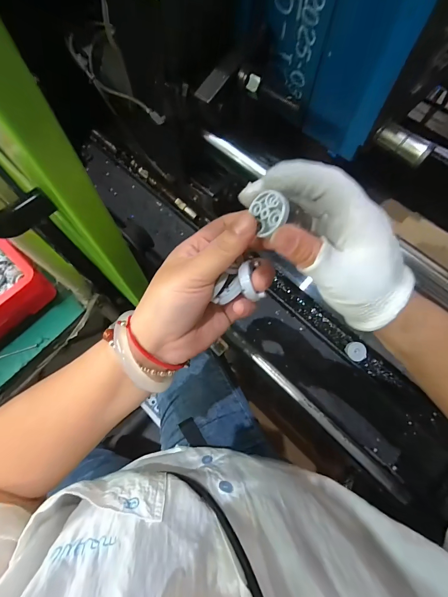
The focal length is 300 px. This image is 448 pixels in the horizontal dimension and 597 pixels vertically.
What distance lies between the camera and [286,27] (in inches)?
13.94

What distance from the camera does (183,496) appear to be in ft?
0.751

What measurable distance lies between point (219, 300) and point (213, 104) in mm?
275

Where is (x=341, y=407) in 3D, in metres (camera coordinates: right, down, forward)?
(0.183, 0.170, 0.460)

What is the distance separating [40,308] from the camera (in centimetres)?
55.7

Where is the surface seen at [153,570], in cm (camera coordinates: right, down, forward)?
(-4.1, 15.8, 17.1)

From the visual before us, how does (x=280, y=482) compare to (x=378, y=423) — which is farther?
(x=378, y=423)

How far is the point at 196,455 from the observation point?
0.338m

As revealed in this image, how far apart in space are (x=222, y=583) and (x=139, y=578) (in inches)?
1.89

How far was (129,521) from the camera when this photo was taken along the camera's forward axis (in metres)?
0.201

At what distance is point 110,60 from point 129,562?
2.150 ft

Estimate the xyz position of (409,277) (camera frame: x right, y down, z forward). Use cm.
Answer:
(12.7, -1.5, 20.2)

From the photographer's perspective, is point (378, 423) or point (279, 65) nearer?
point (279, 65)

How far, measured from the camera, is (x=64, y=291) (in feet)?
1.809

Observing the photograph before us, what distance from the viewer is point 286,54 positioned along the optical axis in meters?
0.376

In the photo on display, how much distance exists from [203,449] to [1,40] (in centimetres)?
36.9

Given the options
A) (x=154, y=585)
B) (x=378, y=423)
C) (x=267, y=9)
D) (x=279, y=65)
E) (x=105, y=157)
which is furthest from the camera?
(x=105, y=157)

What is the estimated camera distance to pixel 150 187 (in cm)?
59.6

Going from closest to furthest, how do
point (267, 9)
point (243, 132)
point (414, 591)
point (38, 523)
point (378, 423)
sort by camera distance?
point (414, 591)
point (38, 523)
point (267, 9)
point (378, 423)
point (243, 132)

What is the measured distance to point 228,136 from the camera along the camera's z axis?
0.536m

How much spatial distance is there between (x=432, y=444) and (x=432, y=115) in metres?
0.786

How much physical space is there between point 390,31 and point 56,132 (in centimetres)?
32.7

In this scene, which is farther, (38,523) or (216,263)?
(38,523)
